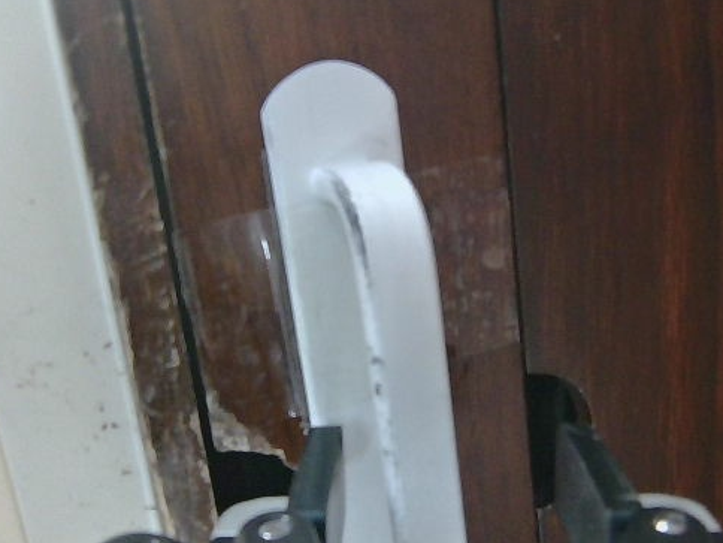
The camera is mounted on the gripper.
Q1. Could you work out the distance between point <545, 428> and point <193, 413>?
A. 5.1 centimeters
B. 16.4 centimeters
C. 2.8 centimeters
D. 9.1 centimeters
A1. D.

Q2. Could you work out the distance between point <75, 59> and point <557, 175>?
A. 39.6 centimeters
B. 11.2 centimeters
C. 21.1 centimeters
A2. B.

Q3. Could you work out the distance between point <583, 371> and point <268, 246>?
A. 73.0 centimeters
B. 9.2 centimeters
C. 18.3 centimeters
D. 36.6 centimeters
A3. B.

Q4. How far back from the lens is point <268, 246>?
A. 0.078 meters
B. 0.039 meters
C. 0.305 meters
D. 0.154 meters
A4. D.

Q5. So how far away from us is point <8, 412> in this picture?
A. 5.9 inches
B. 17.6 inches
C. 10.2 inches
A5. A.

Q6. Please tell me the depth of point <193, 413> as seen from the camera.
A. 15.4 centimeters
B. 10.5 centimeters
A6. A.

